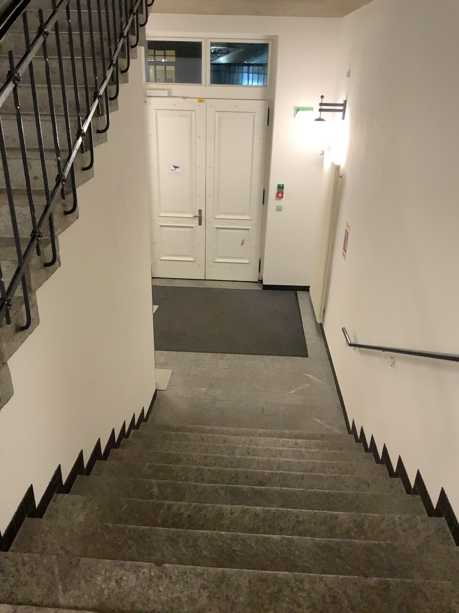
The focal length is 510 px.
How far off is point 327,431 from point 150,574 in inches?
113

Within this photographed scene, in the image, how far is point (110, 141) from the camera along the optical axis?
128 inches

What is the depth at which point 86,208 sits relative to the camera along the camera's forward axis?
2764 millimetres

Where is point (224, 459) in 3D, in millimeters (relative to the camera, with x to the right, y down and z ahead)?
(-26, 1090, 3463)

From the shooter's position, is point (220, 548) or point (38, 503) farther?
point (38, 503)

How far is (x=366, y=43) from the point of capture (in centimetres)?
455

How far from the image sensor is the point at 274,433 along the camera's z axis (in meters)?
4.27

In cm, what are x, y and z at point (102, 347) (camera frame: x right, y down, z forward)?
(-81, 31, 328)

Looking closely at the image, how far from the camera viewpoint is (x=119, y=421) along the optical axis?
384 cm

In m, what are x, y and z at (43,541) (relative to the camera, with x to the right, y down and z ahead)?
(-0.75, 0.97, 2.05)

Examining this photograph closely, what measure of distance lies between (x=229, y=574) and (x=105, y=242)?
82.3 inches

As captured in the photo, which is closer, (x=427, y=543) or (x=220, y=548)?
(x=220, y=548)

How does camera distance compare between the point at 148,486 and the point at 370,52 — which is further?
the point at 370,52

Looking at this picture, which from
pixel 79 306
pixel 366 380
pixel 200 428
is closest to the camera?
pixel 79 306

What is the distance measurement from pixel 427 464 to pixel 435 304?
0.86 m

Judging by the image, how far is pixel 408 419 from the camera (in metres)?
3.02

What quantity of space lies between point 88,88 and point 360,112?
3029mm

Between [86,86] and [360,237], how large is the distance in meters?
2.81

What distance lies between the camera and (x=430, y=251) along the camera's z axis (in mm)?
2826

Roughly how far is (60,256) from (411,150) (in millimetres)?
2253

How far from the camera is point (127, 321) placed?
3.89m

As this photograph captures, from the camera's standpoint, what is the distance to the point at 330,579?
186 centimetres

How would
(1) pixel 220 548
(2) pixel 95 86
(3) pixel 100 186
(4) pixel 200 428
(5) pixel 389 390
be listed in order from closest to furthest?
1. (1) pixel 220 548
2. (2) pixel 95 86
3. (3) pixel 100 186
4. (5) pixel 389 390
5. (4) pixel 200 428
